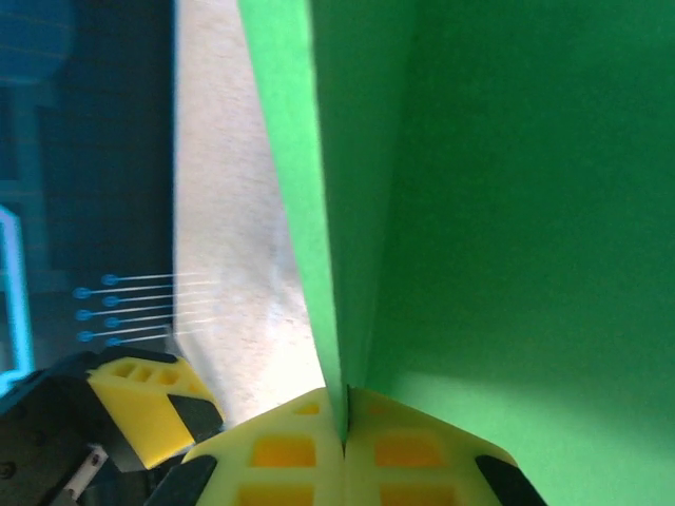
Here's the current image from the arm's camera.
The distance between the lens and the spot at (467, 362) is 14.3 cm.
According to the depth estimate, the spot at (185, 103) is 54.1 cm from the camera.
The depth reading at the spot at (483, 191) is 13.8 cm.
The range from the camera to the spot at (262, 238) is 35.0 cm.
